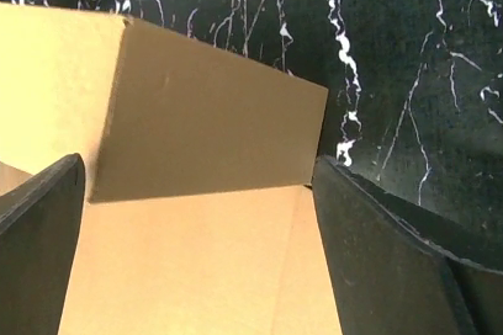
end effector lateral offset to the box at pixel (x=169, y=115) (cm; count left as positive) = 1.0
fingertip plane to the box at pixel (x=169, y=115) (cm) = 2.8
